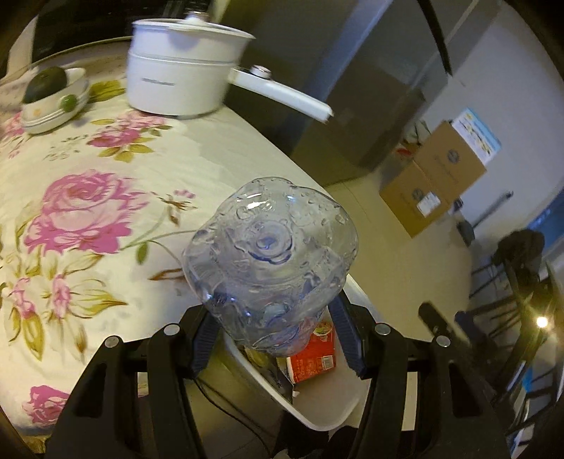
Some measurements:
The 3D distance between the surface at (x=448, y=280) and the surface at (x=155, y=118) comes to 1606 mm.
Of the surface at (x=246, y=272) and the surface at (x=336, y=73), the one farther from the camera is the surface at (x=336, y=73).
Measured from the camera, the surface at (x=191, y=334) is 75 mm away.
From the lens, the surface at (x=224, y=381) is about 203 mm away.
